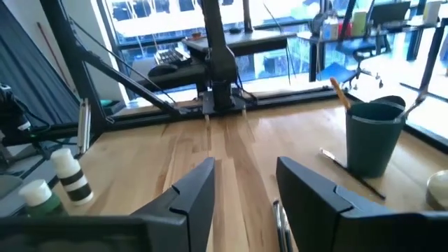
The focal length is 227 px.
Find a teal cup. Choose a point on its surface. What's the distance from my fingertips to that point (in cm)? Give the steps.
Where the fingertips would meet: pixel (250, 164), depth ≈ 10.9 cm
Teal cup: pixel (374, 143), depth ≈ 33.1 cm
Ahead = object depth - fingertip depth = 33.1 - 10.9 = 22.2 cm
Right of the fingertips ≈ 20.4 cm
Down from the fingertips ≈ 0.7 cm
Straight-line distance = sqrt(ahead^2 + right^2 + down^2) = sqrt(22.2^2 + 20.4^2 + 0.7^2) = 30.2 cm
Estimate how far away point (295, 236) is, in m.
0.085
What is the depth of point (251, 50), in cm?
104.2
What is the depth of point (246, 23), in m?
1.415
